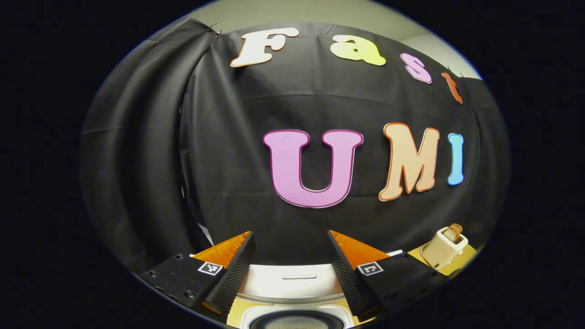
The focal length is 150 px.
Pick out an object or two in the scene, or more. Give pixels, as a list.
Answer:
- toaster [442, 247]
- dark inner pot [296, 321]

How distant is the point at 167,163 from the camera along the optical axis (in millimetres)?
331

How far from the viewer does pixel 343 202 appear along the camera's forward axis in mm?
501

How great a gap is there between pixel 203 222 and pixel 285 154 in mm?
424

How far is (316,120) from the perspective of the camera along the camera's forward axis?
454 mm

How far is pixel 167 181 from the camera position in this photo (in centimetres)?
32.6

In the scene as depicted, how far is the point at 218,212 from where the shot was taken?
434 millimetres

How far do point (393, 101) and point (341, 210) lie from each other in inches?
20.60

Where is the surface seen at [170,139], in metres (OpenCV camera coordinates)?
(-0.385, -0.099, 0.335)

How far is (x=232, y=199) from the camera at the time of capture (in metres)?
0.46

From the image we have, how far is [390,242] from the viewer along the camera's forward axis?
519 millimetres

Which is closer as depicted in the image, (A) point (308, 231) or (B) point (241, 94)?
(B) point (241, 94)

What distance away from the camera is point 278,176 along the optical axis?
0.51m

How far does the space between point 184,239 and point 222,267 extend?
474 millimetres

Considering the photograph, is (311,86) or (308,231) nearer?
(311,86)

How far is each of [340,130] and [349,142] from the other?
0.184 feet

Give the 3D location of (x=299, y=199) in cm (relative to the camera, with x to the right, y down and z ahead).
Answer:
(2.7, 13.5, 51.4)
